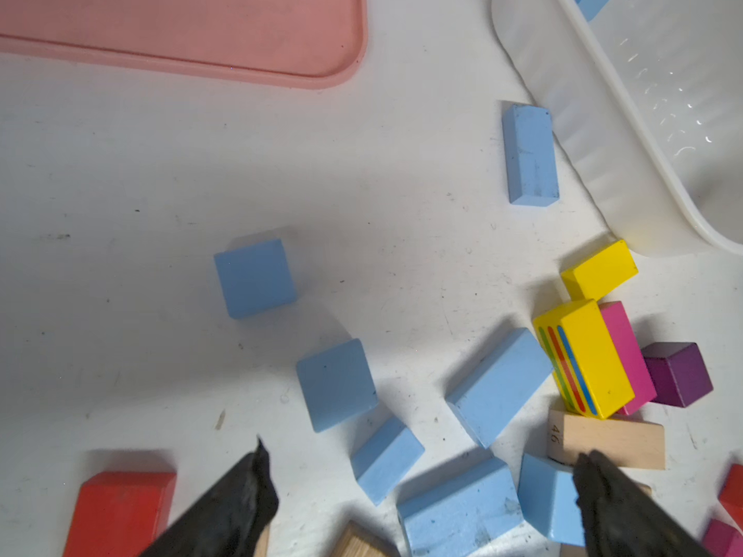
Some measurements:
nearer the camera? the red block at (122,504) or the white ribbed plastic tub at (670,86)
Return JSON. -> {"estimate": "red block"}
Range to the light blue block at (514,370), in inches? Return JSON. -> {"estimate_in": 7.7}
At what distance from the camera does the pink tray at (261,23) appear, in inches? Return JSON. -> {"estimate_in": 7.9}
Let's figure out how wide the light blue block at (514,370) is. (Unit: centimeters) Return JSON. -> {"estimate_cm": 3.1}
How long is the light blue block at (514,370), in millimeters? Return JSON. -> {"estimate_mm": 61}
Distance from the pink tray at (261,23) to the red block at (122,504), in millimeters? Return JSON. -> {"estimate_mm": 228}
